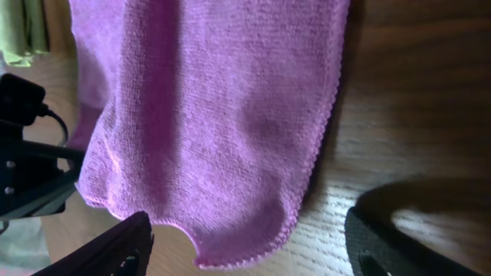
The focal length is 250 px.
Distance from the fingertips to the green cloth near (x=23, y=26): 40.3 cm.
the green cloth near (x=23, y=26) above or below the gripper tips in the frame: Above.
